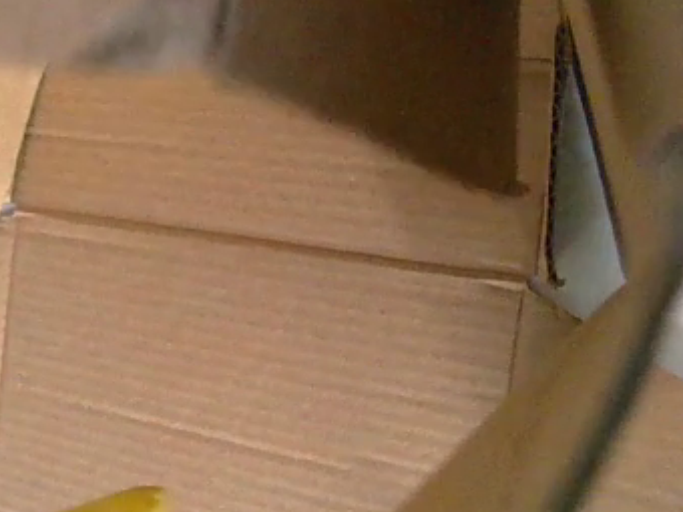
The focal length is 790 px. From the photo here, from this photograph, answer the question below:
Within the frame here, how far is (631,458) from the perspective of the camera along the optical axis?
0.558ft

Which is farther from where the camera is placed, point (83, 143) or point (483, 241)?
point (83, 143)

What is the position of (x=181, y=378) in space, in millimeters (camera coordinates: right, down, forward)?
(-41, 31, 200)

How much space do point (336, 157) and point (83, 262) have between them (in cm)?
7.5

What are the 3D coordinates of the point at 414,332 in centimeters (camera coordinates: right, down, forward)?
(1.7, 1.8, 18.5)

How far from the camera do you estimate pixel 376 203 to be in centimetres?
18.7

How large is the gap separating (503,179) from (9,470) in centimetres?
15.0

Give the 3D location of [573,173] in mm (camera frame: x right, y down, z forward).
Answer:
(51, -18, 176)

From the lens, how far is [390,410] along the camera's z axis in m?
0.19

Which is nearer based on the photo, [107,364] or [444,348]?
[444,348]

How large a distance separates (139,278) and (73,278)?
20mm

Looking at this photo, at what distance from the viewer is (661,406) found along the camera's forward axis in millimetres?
169

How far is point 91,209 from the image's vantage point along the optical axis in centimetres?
21.0

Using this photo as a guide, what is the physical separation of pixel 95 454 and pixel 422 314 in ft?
0.31

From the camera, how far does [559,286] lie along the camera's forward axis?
0.18 metres

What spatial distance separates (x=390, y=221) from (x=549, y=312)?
0.134 ft

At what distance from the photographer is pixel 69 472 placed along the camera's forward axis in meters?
0.21

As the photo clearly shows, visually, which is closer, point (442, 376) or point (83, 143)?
point (442, 376)

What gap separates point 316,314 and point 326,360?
0.01 metres

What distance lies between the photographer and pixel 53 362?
0.679 feet

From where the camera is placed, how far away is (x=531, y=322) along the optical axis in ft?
0.58
